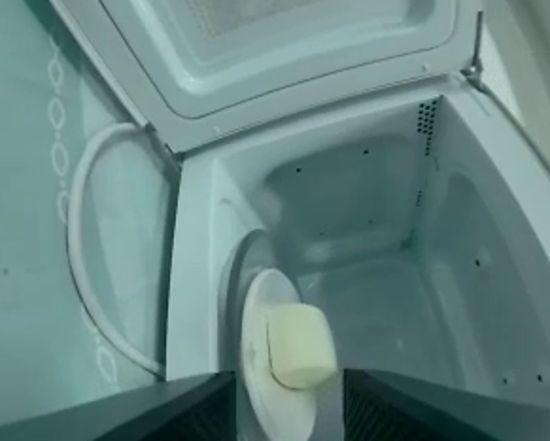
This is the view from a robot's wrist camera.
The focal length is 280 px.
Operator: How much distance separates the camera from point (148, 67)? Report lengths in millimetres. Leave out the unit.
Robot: 169
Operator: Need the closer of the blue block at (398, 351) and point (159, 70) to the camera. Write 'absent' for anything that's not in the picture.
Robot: absent
